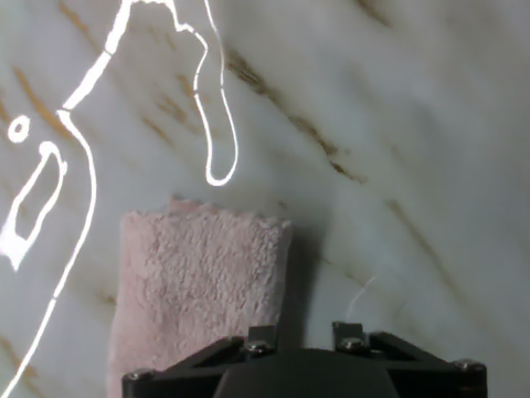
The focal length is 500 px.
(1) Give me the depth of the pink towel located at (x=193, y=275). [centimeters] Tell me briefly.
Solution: 30.4 cm from the camera.
